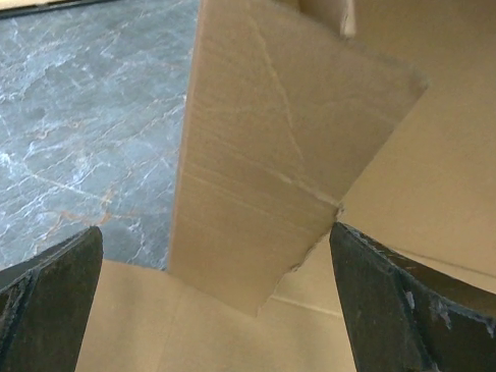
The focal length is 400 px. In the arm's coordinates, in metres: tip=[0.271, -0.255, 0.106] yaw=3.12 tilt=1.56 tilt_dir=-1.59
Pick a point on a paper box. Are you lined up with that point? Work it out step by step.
Paper box: at (310, 70)
Where the gripper would land if lowered vertically: (191, 324)
Gap right in the picture: about 0.014 m
Gap up in the picture: about 0.010 m
Picture right, in the arm's axes = (cos(yaw), sin(yaw)) = (cos(3.12), sin(3.12)) = (-1.000, 0.022)
Picture up, in the arm's axes = (-sin(yaw), cos(yaw)) = (-0.022, -1.000)
Move = gap right * picture right + gap up * picture up = 0.014 * (-1.000, 0.022) + 0.010 * (-0.022, -1.000) = (-0.014, -0.010) m
Goal = tip + move = (0.271, -0.255) + (-0.014, -0.010) = (0.257, -0.265) m
Distance to move = sqrt((-0.014)^2 + (-0.010)^2) = 0.017 m
Lined up (within 0.02 m)? 0.017 < 0.02, so yes
